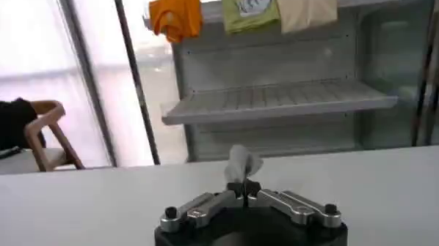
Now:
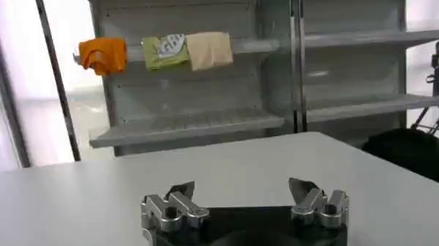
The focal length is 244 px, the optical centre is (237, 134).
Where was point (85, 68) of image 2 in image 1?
[156, 34]
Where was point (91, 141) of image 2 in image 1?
[162, 118]
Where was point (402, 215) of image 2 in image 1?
out of view
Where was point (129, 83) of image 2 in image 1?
[200, 49]
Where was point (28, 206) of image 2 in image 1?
out of view
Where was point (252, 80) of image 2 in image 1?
[347, 44]
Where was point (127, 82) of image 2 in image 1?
[197, 47]
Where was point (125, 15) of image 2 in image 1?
out of view
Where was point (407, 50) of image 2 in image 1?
out of view
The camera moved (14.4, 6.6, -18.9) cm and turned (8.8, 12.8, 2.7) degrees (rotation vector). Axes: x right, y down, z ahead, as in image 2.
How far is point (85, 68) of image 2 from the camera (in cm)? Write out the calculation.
In image 1: (156, 34)
Lens distortion: small
With the camera's turn undone = (156, 34) rotated by (-8.8, -12.8, -2.7) degrees = (91, 73)
Shift in x = 91 − 85 = 6 px, too small to triangulate
Depth by eye ≈ 102.5 cm
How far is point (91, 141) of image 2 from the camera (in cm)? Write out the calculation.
In image 1: (162, 118)
Lens distortion: small
With the camera's turn undone = (162, 118) rotated by (-8.8, -12.8, -2.7) degrees = (97, 161)
Shift in y = 161 − 141 = 20 px
Pixels from centre = 161 − 134 = 27 px
Depth = (focal length × move down − pixels from centre × move ahead) ÷ shift = (244 × 6.6 − 27 × (-18.9)) ÷ 20 = (1610.4 − (-510.3)) ÷ 20 = 2120.7 ÷ 20 = 106.0 cm
